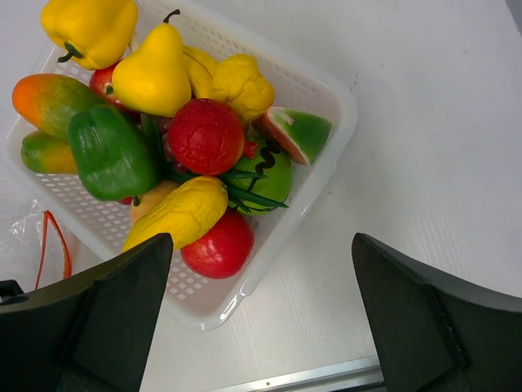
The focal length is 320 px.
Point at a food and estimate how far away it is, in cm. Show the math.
Position in the image: (206, 135)
Endpoints: (177, 113), (236, 161)
Size in pixels = sqrt((236 - 177)**2 + (161 - 113)**2) = 76 px
True size ~ 6.3 cm
Depth = focal length * true size / size in pixels = 320 * 6.3 / 76 = 26.5 cm
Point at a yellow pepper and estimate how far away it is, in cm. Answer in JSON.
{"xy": [89, 29], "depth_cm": 31.2}
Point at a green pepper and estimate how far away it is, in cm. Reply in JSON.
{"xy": [110, 152], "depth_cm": 28.7}
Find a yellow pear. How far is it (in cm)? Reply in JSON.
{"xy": [155, 73], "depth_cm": 29.8}
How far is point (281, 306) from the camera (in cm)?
38.0
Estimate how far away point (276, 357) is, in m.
0.379
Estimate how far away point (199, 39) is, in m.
0.355
